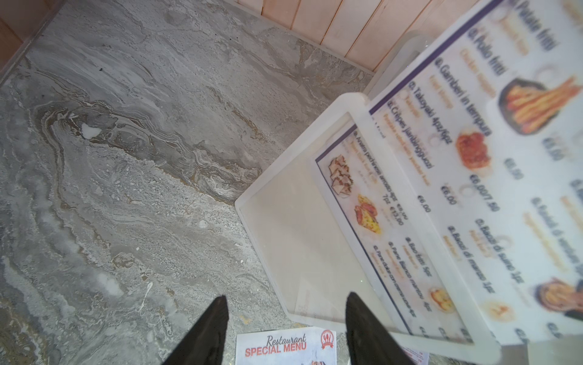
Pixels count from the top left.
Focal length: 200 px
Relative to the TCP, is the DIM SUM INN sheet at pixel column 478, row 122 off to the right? Yep
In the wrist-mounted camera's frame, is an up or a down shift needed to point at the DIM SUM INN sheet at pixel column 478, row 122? up
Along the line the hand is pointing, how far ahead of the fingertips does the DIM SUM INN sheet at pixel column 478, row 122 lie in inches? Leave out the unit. 1.4
